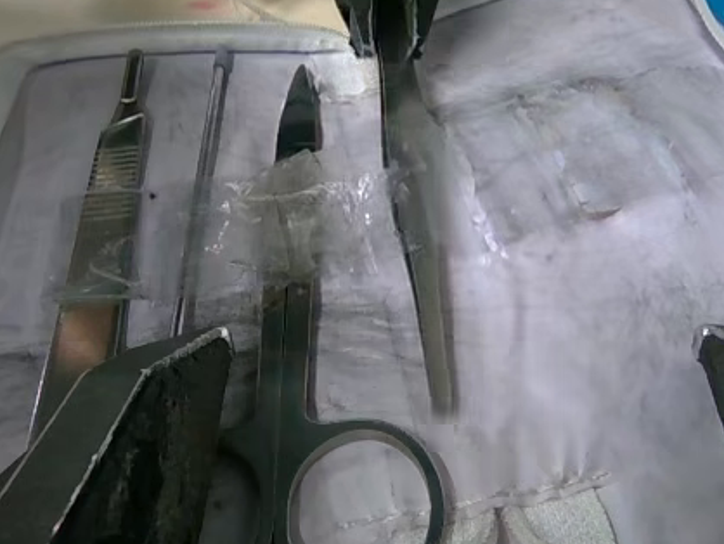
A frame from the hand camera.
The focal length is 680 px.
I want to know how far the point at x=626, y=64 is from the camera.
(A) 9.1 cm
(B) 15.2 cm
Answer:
B
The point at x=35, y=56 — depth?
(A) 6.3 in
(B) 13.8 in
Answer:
A
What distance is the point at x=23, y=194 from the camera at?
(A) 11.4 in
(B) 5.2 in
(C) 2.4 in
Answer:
B
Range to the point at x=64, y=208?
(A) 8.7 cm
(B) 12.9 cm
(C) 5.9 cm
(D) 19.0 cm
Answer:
B
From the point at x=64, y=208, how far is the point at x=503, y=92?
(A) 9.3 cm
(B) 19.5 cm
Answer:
A
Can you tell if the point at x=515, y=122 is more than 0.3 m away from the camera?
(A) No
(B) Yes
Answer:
A
